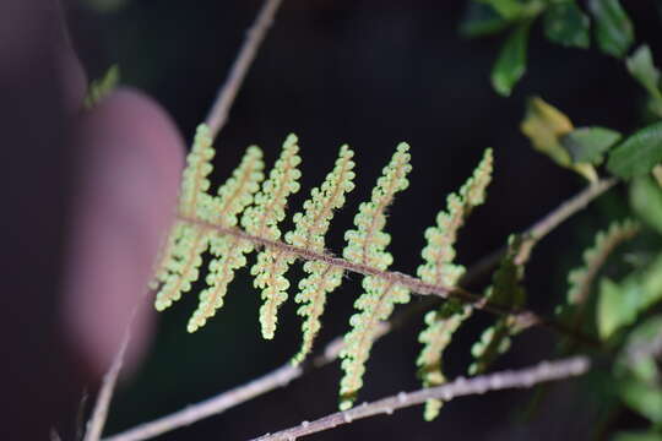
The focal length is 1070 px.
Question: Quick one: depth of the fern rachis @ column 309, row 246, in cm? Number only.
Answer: 14.2

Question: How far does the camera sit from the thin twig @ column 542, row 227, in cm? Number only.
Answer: 16.3

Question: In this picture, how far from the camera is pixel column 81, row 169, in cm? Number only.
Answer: 15.7

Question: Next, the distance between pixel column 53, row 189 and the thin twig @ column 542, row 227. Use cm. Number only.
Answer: 7.3

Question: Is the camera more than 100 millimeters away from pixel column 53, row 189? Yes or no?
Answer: yes

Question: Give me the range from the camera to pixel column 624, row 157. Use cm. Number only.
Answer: 14.8

